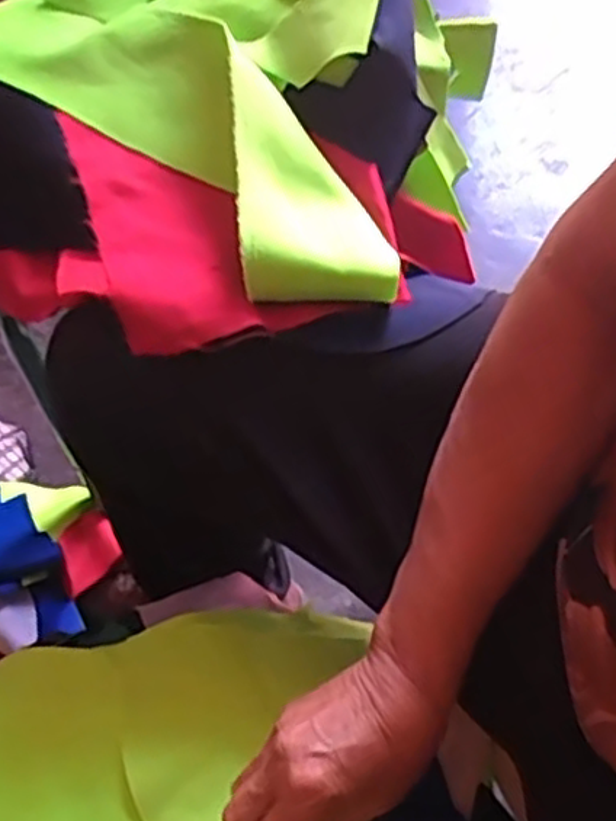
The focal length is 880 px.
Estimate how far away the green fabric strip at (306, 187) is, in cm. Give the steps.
Edge pixels: (234, 40), (252, 301)
True size ≈ 13.4 cm
Apparent size = √((252 - 234)² + (301 - 40)²) = 262 px
Distance from the camera = focal length · true size / apparent size = 880 · 13.4 / 262 = 45.0 cm
